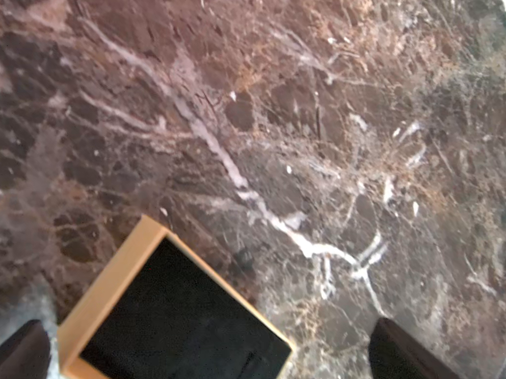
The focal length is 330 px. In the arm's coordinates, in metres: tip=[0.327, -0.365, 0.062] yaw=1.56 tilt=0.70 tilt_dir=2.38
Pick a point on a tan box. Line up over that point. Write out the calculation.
Tan box: at (153, 291)
Going straight down, the gripper lands at: (173, 306)
Gap right in the picture ≈ -0.007 m
Gap up in the picture ≈ 0.006 m
Picture right, in the arm's axes = (cos(yaw), sin(yaw)) = (cos(1.56), sin(1.56)) = (0.011, 1.000)
Picture up, in the arm's axes = (-sin(yaw), cos(yaw)) = (-1.000, 0.011)
Move = gap right × picture right + gap up × picture up = -0.007 × (0.011, 1.000) + 0.006 × (-1.000, 0.011) = (-0.006, -0.007) m
Target = tip + move = (0.327, -0.365) + (-0.006, -0.007) = (0.321, -0.372) m
Length of the move = √((-0.006)² + (-0.007)²) = 0.009 m
Already lined up (within 0.02 m)? 0.009 < 0.02, so yes
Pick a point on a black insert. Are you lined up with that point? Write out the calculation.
Black insert: at (182, 346)
Going straight down, the gripper lands at: (173, 306)
Gap right in the picture ≈ 0.003 m
Gap up in the picture ≈ -0.013 m
Picture right, in the arm's axes = (cos(yaw), sin(yaw)) = (cos(1.56), sin(1.56)) = (0.011, 1.000)
Picture up, in the arm's axes = (-sin(yaw), cos(yaw)) = (-1.000, 0.011)
Move = gap right × picture right + gap up × picture up = 0.003 × (0.011, 1.000) + (-0.013) × (-1.000, 0.011) = (0.013, 0.003) m
Target = tip + move = (0.327, -0.365) + (0.013, 0.003) = (0.340, -0.362) m
Length of the move = √(0.013² + 0.003²) = 0.013 m
Lined up (within 0.02 m)? 0.013 < 0.02, so yes
